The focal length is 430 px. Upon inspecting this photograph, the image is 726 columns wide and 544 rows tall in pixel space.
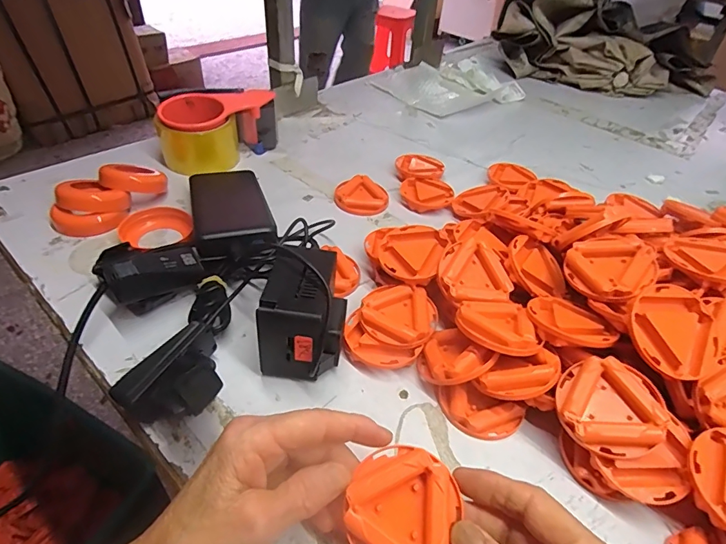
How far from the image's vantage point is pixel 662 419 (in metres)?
0.265

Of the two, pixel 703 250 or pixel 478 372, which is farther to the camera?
pixel 703 250

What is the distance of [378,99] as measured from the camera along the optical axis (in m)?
0.761

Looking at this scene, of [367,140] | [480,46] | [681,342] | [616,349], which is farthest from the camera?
[480,46]

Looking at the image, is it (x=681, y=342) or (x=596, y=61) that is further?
(x=596, y=61)

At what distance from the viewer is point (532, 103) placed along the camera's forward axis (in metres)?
0.816

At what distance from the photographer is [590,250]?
0.351 metres

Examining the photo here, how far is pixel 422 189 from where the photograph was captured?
531 millimetres

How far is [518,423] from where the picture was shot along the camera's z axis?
312 mm

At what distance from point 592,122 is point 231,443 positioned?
2.673 feet

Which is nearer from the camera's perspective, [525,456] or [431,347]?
[525,456]

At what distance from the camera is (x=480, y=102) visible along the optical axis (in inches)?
30.57

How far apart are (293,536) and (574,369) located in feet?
0.696

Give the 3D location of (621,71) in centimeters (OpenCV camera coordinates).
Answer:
(50.5, -39.3, 84.0)

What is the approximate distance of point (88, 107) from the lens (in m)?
2.321

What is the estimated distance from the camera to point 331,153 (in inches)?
23.90

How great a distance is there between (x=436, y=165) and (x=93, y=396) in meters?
1.131

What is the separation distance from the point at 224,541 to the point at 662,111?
0.986 m

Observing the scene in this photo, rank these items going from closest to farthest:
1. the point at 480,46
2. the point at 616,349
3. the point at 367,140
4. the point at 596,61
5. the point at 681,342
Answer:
the point at 681,342 < the point at 616,349 < the point at 367,140 < the point at 596,61 < the point at 480,46

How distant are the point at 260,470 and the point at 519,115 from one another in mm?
734

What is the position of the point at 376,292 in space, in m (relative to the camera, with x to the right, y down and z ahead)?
(0.012, 0.018, 0.365)

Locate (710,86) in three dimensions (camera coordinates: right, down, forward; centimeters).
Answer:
(76.2, -40.6, 94.1)

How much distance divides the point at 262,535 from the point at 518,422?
195 millimetres
